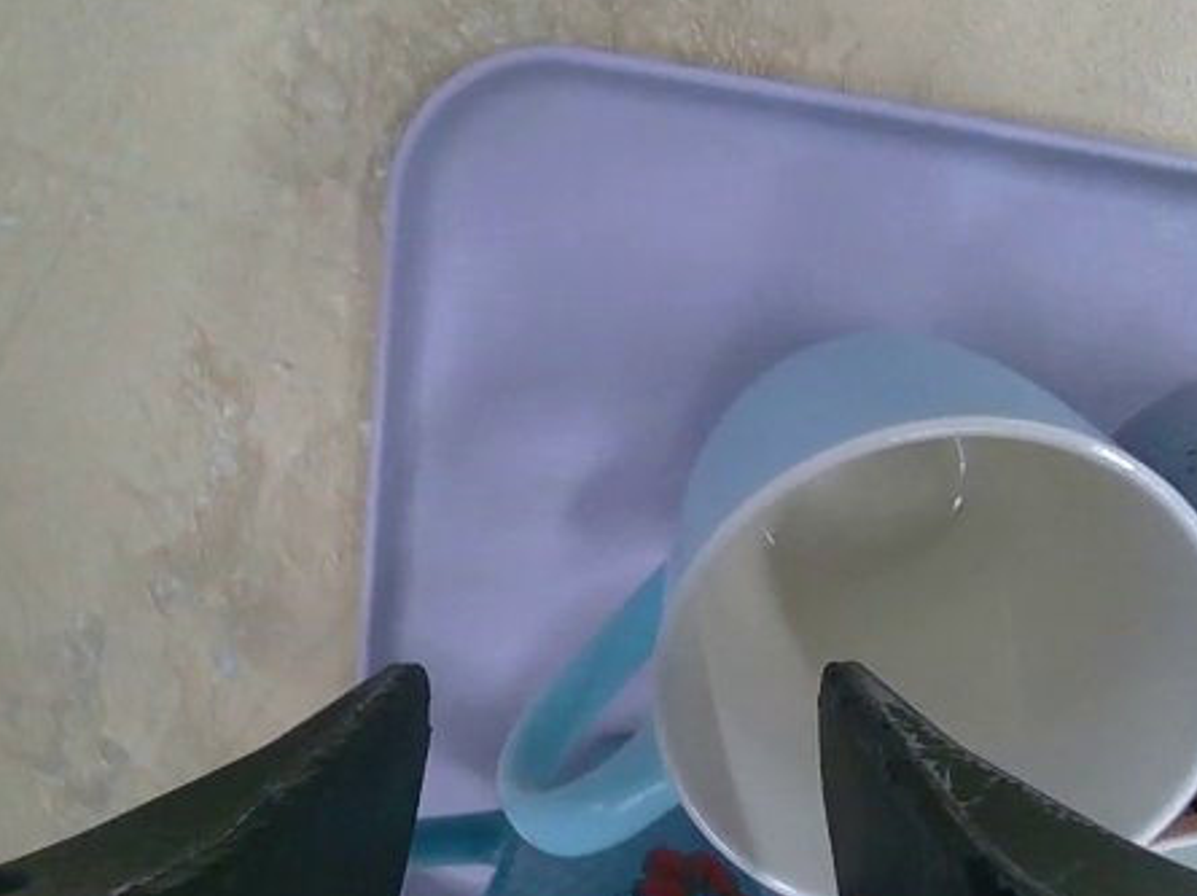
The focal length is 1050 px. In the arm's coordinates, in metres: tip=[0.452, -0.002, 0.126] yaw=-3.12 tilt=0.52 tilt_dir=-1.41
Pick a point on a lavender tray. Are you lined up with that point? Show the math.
Lavender tray: pixel (617, 230)
Where the gripper would land: (674, 482)
Offset right in the picture ≈ -0.012 m
Offset up in the picture ≈ 0.057 m
Picture right, in the arm's axes = (cos(yaw), sin(yaw)) = (cos(-3.12), sin(-3.12)) = (-1.000, -0.022)
Picture up, in the arm's axes = (-sin(yaw), cos(yaw)) = (0.022, -1.000)
Move = offset right * picture right + offset up * picture up = -0.012 * (-1.000, -0.022) + 0.057 * (0.022, -1.000) = (0.013, -0.057) m
New position = tip + move = (0.452, -0.002) + (0.013, -0.057) = (0.465, -0.059) m
Distance to move = sqrt(0.013^2 + (-0.057)^2) = 0.058 m
Lined up (within 0.02 m)? 0.058 >= 0.02, so no
